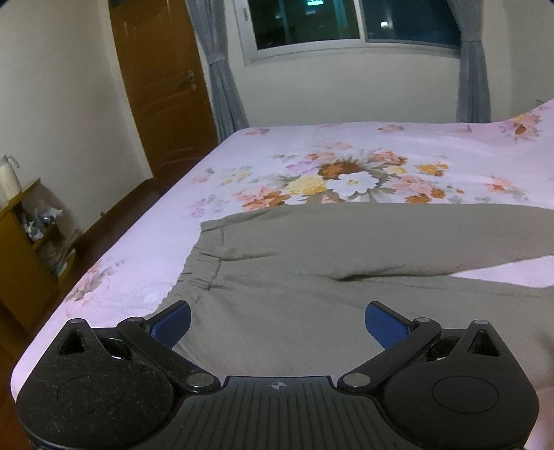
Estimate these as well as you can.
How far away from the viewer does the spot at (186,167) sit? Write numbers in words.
two hundred thirty centimetres
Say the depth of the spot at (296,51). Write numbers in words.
one hundred sixty-five centimetres
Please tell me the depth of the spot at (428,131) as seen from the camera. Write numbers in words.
ninety-five centimetres
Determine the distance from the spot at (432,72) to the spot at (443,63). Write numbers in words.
thirteen centimetres
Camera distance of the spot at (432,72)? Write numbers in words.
one hundred forty-five centimetres
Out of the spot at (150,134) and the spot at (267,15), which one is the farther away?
the spot at (150,134)
